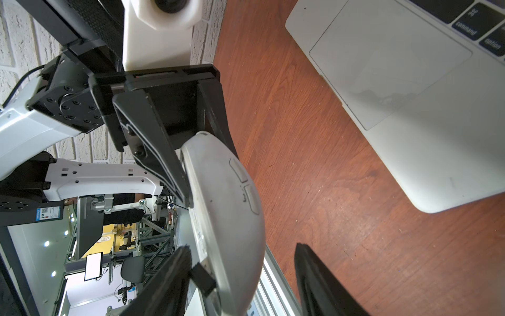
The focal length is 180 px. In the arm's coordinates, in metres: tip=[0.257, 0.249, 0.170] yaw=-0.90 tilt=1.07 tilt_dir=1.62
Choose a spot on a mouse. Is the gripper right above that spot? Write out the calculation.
Mouse: pixel (223, 205)
Where the gripper would land: (245, 256)
Gap right in the image ≈ -0.002 m
Gap up in the image ≈ 0.025 m
Image right, in the arm's axes = (cos(yaw), sin(yaw)) = (cos(-0.90), sin(-0.90)) = (0.622, -0.783)
Image up, in the arm's axes = (-sin(yaw), cos(yaw)) = (0.783, 0.622)
Move = gap right × image right + gap up × image up = -0.002 × (0.622, -0.783) + 0.025 × (0.783, 0.622) = (0.018, 0.017) m
Target = tip + move = (0.257, 0.249) + (0.018, 0.017) = (0.275, 0.266) m
Length of the move = √(0.018² + 0.017²) = 0.025 m
Lined up (within 0.02 m)? 0.025 ≥ 0.02, so no
